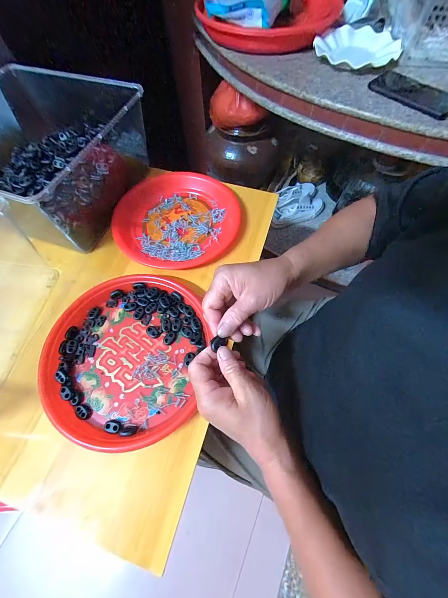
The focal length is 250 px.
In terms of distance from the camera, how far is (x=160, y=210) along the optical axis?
48.8 centimetres

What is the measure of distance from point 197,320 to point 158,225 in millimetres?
219

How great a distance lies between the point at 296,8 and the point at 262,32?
166 millimetres

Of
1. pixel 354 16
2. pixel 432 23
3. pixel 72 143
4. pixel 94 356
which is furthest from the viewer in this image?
pixel 354 16

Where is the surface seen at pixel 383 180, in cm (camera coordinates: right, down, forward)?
(50.4, -37.3, 77.4)

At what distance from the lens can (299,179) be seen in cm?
109.2

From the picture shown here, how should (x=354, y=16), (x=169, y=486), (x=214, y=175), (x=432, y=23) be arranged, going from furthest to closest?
(x=214, y=175)
(x=354, y=16)
(x=432, y=23)
(x=169, y=486)

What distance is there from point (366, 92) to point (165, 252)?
1.737 feet

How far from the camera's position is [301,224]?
1.015 metres

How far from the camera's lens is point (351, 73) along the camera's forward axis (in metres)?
0.534

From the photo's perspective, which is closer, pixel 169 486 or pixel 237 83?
pixel 169 486

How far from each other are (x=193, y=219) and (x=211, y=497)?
863mm

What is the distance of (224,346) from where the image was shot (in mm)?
263

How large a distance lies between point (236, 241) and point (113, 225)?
22.0 centimetres

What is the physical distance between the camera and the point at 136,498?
297mm

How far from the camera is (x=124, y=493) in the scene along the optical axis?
301 mm

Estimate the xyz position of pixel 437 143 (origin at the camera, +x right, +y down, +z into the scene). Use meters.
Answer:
(0.403, -0.293, 0.462)

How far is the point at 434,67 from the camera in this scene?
1.750ft

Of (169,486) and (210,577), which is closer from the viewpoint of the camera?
(169,486)

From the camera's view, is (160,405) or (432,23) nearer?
(160,405)

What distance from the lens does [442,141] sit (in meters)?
0.458

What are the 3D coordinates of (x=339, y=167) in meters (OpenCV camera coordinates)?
(0.489, -0.559, 1.040)

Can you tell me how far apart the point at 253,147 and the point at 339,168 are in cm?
42.2
